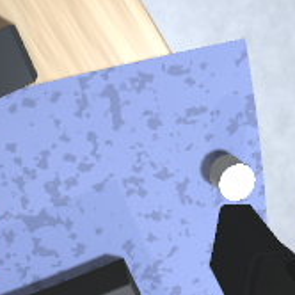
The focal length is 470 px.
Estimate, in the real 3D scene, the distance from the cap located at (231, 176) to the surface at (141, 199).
approximately 7.3 cm

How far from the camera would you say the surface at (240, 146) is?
approximately 37.1 cm

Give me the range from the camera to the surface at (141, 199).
approximately 36.8 cm

